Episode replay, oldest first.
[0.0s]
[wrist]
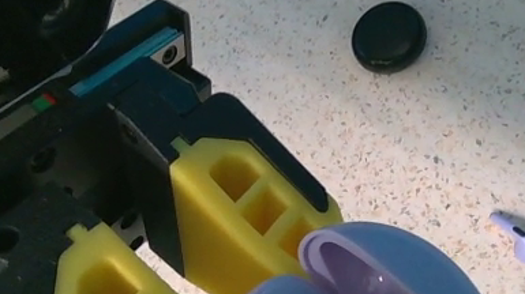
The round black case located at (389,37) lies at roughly 34.2 centimetres from the camera.
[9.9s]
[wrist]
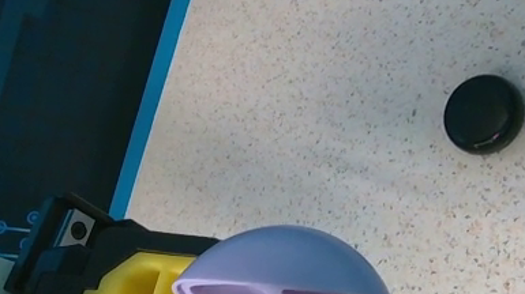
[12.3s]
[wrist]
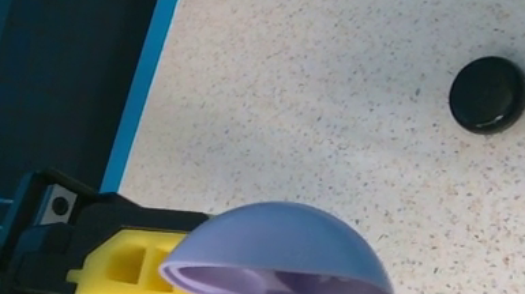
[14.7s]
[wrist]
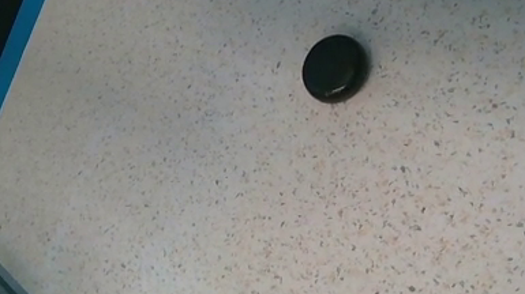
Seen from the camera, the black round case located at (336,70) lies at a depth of 36.8 centimetres.
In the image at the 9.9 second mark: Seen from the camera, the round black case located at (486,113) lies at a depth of 31.4 centimetres.
